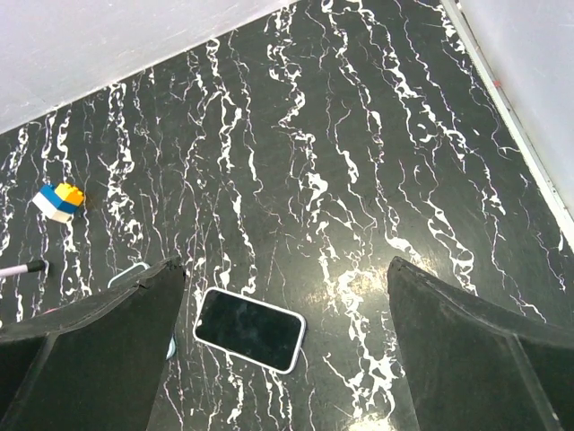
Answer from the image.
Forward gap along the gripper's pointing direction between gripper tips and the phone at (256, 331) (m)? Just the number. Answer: 0.105
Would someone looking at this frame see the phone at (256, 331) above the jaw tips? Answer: no
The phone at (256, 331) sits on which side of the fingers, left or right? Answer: left
